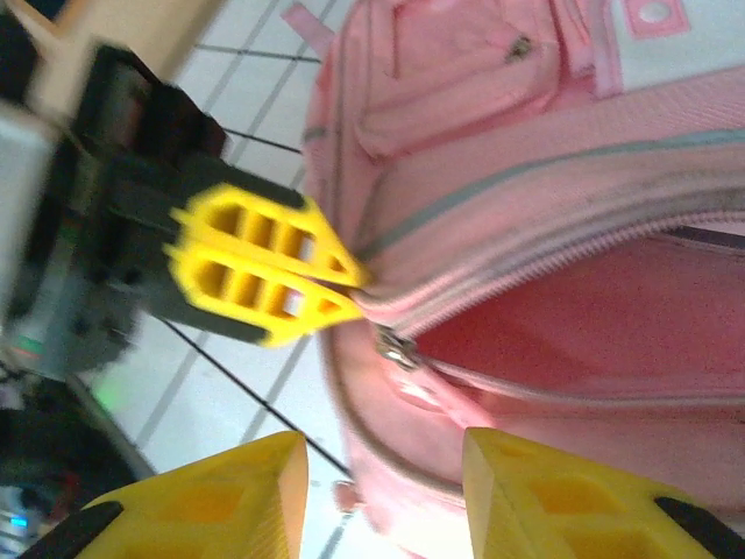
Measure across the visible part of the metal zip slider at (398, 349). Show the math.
Physical size ≈ 1.5 cm
Opposite edges: (377, 338), (420, 361)
Size in the image = sqrt((420 - 377)^2 + (361 - 338)^2) = 49 px
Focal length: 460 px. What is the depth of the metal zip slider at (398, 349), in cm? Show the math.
Distance from the camera = focal length * physical size / size in the image = 460 * 1.5 / 49 = 14.1 cm
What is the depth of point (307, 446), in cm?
31.6
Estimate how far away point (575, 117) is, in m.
0.21
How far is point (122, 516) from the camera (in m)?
0.06
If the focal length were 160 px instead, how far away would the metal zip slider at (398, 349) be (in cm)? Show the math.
Distance from the camera = focal length * physical size / size in the image = 160 * 1.5 / 49 = 4.9 cm
